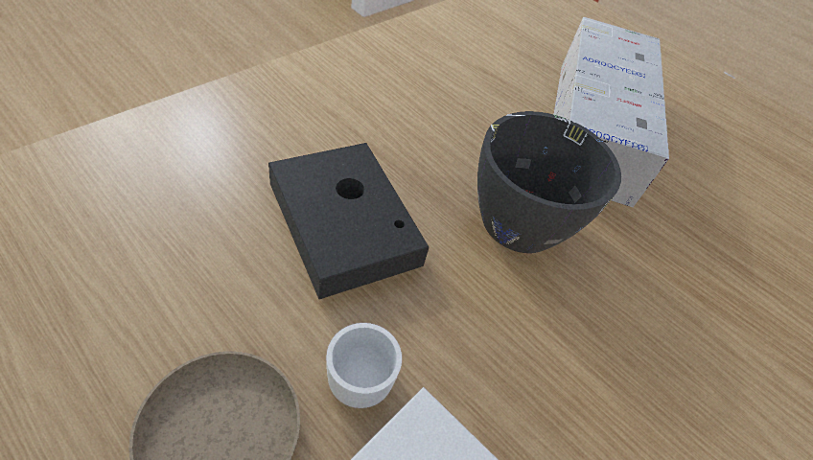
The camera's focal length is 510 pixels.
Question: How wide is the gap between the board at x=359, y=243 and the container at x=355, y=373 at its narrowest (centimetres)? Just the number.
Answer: 3.0

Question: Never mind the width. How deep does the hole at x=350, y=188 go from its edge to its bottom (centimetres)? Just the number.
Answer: 1.6

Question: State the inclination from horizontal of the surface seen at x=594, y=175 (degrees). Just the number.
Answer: 82

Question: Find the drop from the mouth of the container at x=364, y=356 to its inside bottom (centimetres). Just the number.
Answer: 1.9

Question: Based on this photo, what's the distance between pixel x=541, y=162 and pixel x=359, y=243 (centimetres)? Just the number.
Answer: 13.5

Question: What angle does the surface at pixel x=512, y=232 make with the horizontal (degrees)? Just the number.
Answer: 74

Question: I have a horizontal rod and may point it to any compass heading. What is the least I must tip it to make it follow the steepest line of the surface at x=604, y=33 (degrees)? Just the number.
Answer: 0

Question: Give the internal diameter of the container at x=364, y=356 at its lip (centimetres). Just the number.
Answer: 3.0

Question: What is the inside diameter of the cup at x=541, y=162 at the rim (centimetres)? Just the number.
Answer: 7.2

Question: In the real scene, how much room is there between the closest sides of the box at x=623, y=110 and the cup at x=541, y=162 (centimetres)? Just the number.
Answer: 0.9

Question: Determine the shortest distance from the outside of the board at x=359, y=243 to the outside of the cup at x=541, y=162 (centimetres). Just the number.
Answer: 4.1

